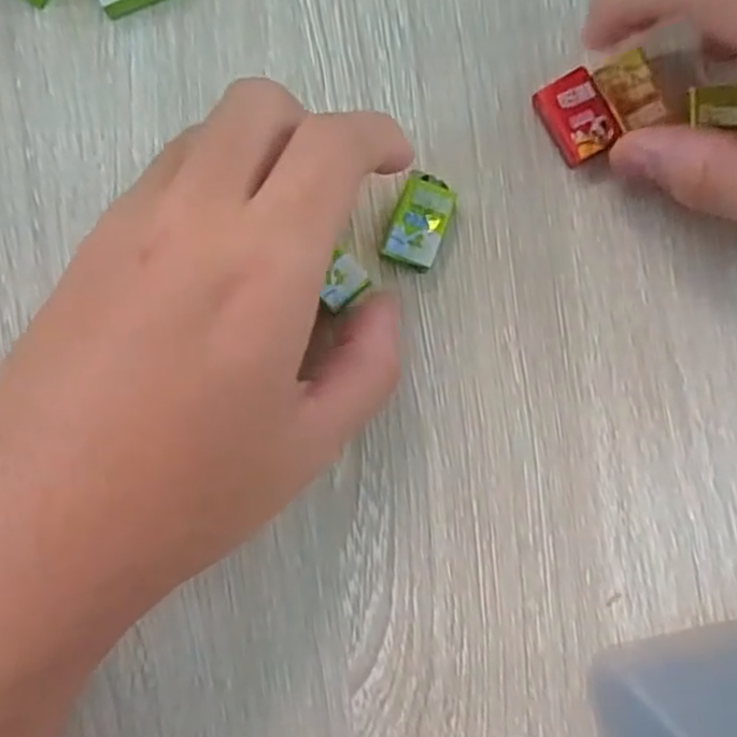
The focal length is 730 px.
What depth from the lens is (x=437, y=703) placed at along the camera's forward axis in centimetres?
22.3

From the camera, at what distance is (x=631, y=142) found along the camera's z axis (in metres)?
0.213

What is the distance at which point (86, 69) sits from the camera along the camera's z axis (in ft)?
0.771

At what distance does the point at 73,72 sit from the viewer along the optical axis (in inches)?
9.25

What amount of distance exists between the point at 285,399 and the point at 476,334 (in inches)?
3.10

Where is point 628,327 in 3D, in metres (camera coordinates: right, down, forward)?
(0.081, -0.013, 0.230)

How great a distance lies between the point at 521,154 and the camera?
0.766ft

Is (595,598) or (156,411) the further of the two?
(595,598)

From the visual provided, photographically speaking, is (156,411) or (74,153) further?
(74,153)

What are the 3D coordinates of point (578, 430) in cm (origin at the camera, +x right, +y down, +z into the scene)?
(6.5, 1.9, 22.9)

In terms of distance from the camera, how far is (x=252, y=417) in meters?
0.171

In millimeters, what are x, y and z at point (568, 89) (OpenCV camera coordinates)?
(61, -85, 226)

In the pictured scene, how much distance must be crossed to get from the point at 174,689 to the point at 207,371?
122 mm

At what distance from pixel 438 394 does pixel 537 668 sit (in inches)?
3.52

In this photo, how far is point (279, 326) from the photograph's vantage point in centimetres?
17.0

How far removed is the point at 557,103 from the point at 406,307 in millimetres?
77

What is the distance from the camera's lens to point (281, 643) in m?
0.225

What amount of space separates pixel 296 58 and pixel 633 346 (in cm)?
14.1

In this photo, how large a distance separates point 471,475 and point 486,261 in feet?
0.220

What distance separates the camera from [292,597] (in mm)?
226
